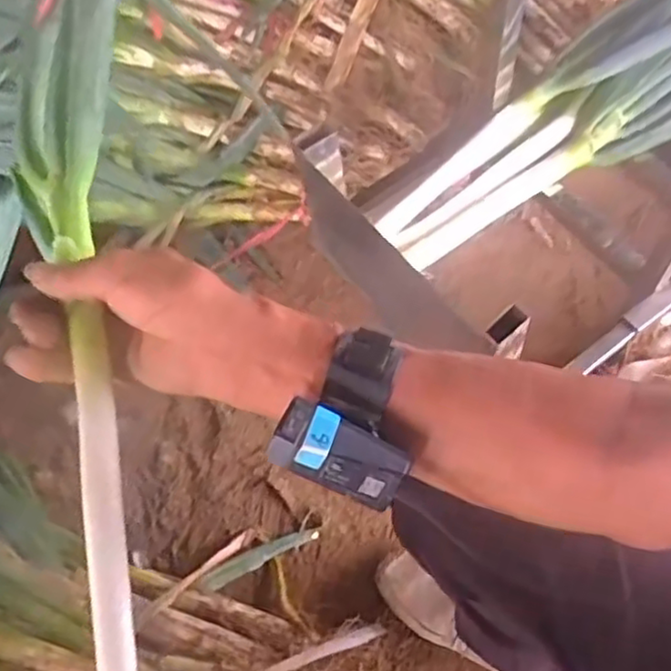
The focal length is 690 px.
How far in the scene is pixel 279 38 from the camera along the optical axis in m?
1.059

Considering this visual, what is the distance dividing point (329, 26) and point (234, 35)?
0.137 m

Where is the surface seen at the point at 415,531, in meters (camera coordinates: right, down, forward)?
(0.056, 0.138, 0.474)

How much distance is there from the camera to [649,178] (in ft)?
2.841

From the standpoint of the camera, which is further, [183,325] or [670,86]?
[670,86]

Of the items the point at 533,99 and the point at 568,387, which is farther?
the point at 533,99

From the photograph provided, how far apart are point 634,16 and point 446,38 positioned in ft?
0.924

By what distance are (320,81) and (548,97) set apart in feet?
1.214

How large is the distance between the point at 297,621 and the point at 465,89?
0.796m

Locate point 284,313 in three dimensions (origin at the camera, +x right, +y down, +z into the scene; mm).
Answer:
(-26, -11, 387)

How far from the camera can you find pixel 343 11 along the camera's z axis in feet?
3.428

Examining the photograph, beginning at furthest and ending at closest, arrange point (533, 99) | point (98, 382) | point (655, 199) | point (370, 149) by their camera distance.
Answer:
1. point (370, 149)
2. point (655, 199)
3. point (533, 99)
4. point (98, 382)

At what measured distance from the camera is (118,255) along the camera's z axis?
397mm

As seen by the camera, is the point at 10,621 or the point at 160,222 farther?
the point at 160,222

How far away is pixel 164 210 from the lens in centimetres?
103.9

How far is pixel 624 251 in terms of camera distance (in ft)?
2.609

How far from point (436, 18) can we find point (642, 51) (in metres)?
0.342

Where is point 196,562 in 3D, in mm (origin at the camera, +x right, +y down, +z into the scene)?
(-164, 274, 837)

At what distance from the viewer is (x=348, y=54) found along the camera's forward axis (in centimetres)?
104.6

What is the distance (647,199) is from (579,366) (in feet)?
0.974

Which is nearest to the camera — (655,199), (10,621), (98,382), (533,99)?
(98,382)

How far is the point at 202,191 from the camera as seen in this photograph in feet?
3.384

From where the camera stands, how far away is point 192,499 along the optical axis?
2.924ft
